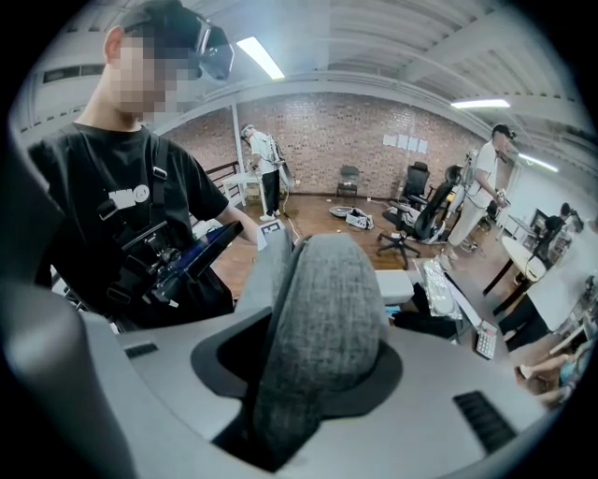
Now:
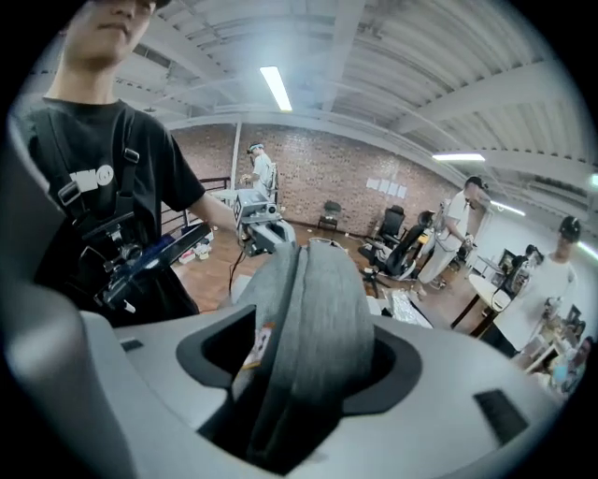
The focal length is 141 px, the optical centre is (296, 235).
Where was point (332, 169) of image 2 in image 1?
[342, 131]
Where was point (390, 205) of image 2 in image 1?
[412, 162]
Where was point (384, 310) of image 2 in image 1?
[416, 285]
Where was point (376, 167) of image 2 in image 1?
[390, 122]
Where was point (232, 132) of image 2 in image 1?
[229, 115]
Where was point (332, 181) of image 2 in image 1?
[344, 143]
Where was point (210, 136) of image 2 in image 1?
[208, 125]
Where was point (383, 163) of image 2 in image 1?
[398, 116]
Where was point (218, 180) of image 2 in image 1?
[226, 166]
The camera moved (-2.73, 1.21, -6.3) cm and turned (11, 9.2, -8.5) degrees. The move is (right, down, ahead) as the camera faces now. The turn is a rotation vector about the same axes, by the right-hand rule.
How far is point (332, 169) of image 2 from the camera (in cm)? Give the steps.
In image 1: (342, 131)
Lens distortion: too large to triangulate
Depth by eye ~ 296.3 cm
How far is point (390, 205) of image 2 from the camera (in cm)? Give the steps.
In image 1: (412, 162)
Lens distortion: too large to triangulate
Depth by eye ~ 315.0 cm
